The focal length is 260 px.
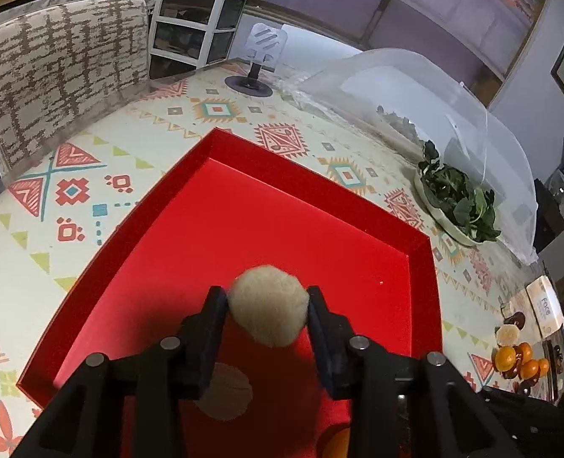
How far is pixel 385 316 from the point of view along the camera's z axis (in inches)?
7.69

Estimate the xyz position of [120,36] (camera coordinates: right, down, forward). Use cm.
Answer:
(-31.2, -38.3, 32.8)

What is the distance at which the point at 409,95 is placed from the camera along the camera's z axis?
1.426 ft

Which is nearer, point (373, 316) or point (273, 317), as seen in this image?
point (273, 317)

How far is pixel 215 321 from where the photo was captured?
91 mm

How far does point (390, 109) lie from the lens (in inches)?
17.69

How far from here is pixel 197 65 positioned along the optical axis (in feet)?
3.559

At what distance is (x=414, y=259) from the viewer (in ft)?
0.790

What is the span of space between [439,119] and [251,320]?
585 mm

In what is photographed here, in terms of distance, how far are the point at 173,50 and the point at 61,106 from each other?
1089 mm

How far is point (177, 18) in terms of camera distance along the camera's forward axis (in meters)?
0.918

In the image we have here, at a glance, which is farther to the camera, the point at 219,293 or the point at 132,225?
the point at 132,225

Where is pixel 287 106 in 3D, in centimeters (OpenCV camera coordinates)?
(1.0, -19.3, 37.7)

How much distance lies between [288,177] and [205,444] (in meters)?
0.210

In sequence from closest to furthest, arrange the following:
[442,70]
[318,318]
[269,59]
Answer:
[318,318]
[269,59]
[442,70]

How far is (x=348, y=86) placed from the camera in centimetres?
39.5

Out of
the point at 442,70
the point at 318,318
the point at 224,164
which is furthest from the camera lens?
the point at 442,70

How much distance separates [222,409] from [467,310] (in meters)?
0.302

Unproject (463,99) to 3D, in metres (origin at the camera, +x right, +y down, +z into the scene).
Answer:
(0.398, -0.277, 0.407)

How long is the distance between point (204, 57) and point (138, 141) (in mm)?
1166

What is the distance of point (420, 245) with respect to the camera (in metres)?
0.239

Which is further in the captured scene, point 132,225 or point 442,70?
point 442,70

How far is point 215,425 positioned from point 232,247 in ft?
0.391
